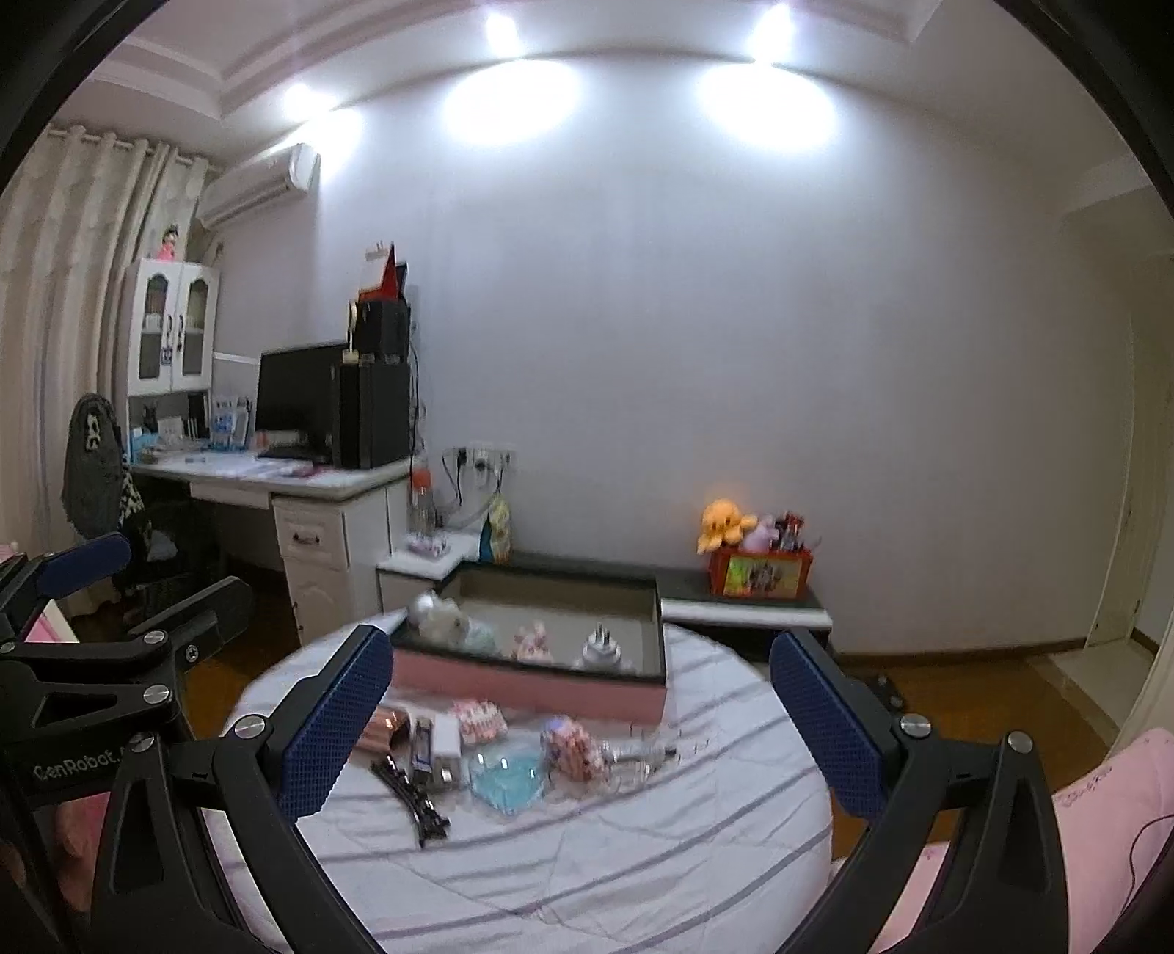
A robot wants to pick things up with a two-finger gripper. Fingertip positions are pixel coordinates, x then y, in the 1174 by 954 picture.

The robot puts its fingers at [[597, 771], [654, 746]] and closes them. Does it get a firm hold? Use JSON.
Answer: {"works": false, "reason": "finger_hits_object"}

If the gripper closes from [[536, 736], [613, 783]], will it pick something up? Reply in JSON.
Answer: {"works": true}

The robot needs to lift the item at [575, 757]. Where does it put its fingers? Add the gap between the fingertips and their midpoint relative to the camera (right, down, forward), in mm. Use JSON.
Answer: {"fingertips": [[550, 783], [591, 736]], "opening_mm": 65, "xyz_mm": [-4, 200, 315]}

